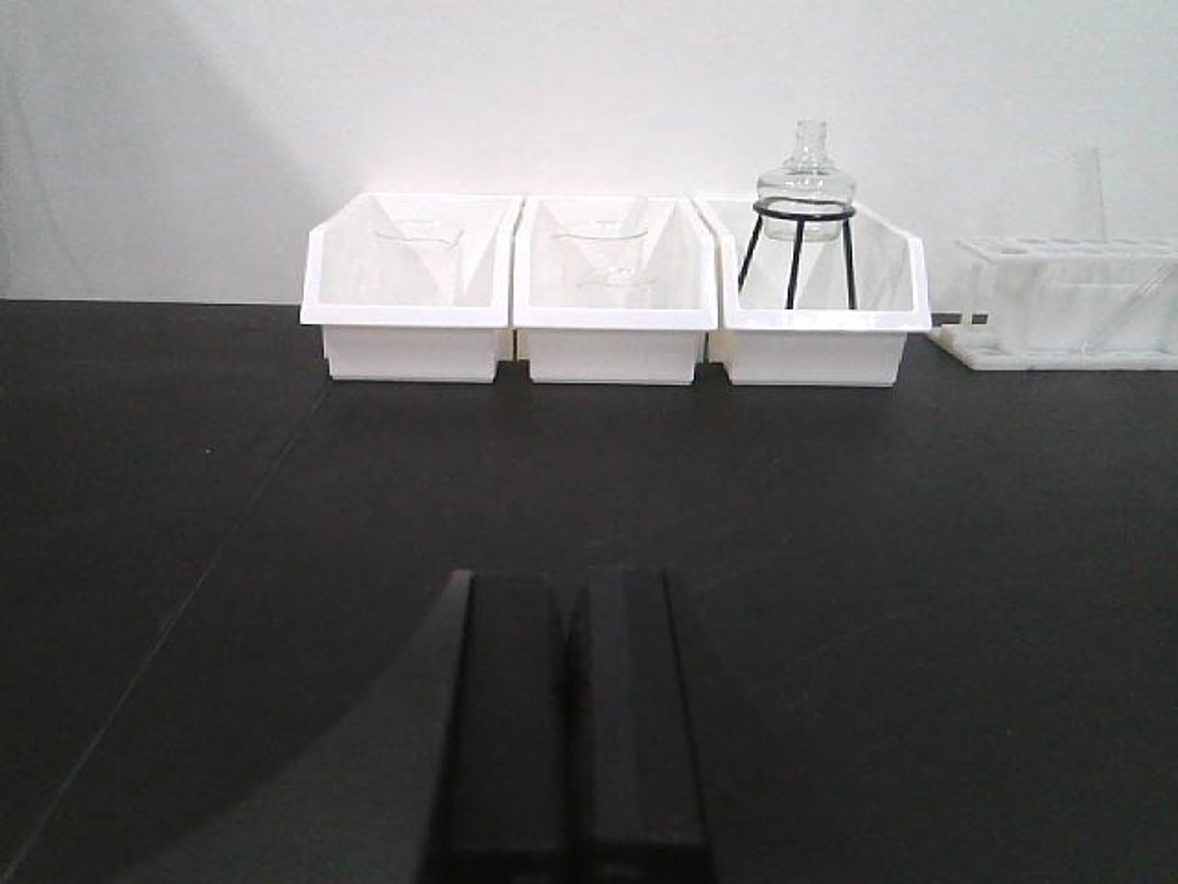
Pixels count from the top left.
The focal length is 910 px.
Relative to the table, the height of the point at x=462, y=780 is 0.195 m.
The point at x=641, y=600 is 0.196 m above the table.
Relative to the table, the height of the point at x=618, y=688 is 0.197 m.
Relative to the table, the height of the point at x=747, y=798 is 0.197 m.
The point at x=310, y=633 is 0.000 m above the table.
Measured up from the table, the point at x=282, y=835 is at 0.201 m.
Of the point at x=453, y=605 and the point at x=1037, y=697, the point at x=453, y=605 is higher.
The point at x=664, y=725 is 0.197 m above the table.
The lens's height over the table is 0.255 m.
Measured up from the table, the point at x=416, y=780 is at 0.200 m.
